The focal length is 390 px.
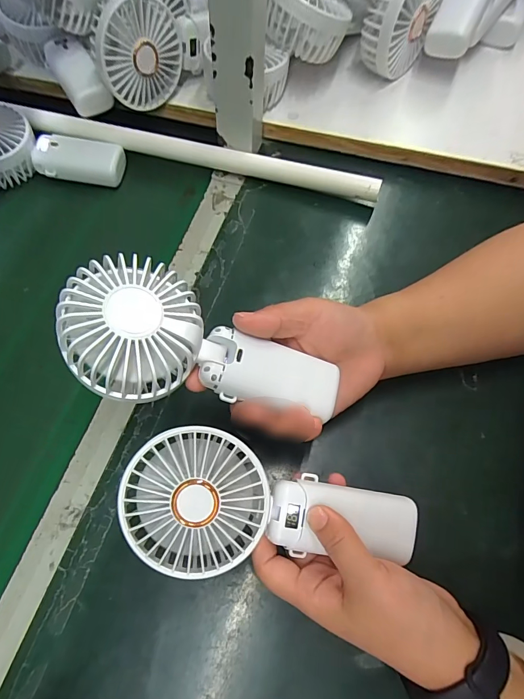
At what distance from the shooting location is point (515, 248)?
342mm

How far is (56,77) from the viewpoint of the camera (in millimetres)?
482

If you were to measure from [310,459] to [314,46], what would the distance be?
1.331 ft

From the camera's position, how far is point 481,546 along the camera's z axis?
0.905 ft

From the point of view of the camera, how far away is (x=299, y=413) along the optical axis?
260 millimetres

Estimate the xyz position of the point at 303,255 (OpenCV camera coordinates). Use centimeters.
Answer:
(3.7, -8.2, 41.1)

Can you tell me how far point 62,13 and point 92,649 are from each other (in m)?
0.577

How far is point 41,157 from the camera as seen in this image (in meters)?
0.445

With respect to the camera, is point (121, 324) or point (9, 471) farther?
point (9, 471)

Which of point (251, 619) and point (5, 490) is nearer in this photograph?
point (251, 619)

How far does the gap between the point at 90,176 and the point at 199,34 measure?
17.9 cm

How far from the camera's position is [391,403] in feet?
1.100

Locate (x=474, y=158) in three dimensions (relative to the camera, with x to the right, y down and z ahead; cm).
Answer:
(21.0, -17.9, 45.5)

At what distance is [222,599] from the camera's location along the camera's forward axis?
24.7cm

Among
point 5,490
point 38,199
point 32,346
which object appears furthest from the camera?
point 38,199

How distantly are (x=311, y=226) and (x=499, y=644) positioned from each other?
1.217ft

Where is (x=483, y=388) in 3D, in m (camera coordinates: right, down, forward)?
(0.188, 0.041, 0.349)

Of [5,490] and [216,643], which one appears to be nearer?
[216,643]

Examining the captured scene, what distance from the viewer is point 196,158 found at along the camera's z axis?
18.18 inches

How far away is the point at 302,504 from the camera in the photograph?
230 millimetres

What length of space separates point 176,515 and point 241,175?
37.2cm

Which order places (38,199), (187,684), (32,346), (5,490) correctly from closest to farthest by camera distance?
1. (187,684)
2. (5,490)
3. (32,346)
4. (38,199)

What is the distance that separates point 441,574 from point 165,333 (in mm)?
257
